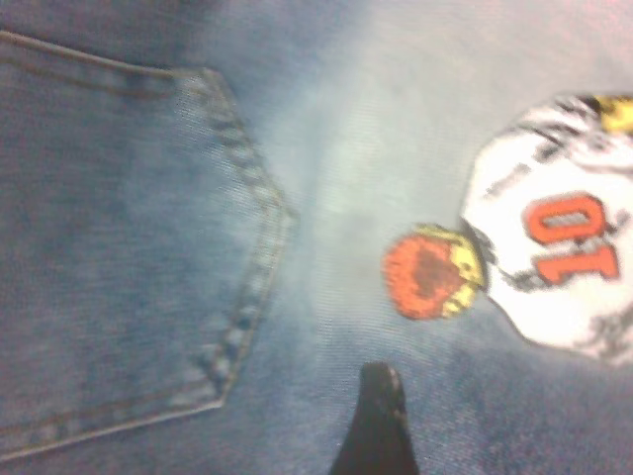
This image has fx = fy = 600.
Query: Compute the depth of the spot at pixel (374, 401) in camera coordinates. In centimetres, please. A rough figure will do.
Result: 11 cm.
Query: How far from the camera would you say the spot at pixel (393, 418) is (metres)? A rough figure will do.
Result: 0.10 m.
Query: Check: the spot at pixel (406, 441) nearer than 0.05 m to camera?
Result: No.
